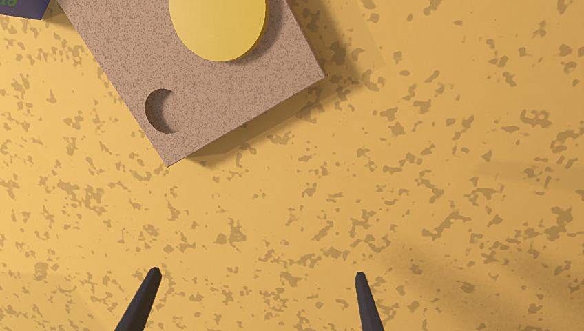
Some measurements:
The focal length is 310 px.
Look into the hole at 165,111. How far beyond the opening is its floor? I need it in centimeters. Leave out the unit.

0.7

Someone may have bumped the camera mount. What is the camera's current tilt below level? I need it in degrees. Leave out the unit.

69

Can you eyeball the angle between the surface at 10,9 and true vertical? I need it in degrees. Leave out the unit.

0

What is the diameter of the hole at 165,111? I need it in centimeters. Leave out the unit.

2.6

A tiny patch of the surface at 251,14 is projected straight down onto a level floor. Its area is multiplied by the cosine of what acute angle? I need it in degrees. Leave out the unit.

0

